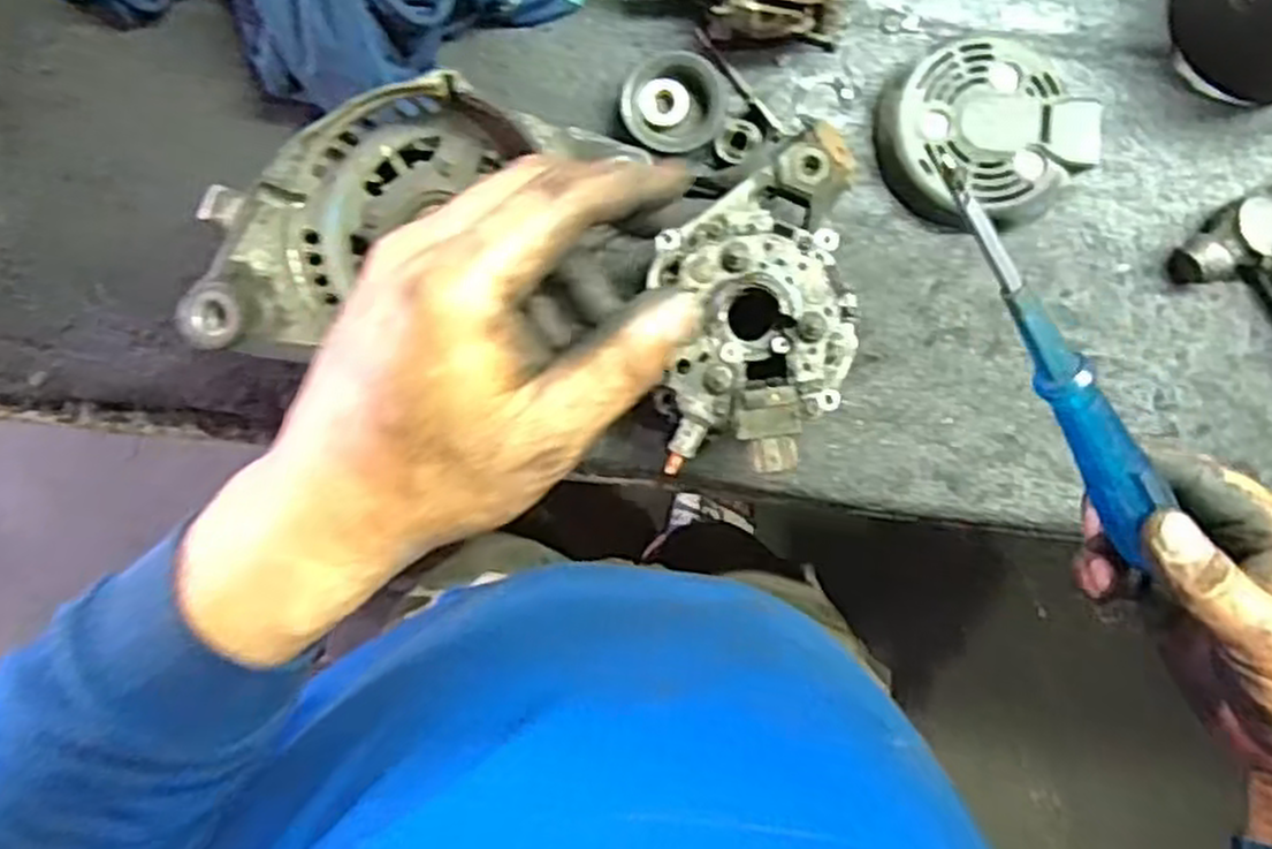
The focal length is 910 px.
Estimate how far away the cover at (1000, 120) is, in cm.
52.9
